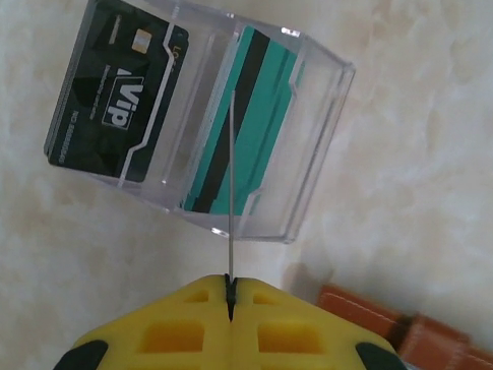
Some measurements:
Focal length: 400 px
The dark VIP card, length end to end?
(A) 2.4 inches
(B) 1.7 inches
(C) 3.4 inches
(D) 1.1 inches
C
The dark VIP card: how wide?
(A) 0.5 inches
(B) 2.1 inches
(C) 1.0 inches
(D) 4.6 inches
B
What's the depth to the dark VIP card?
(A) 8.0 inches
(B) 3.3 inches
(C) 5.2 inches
A
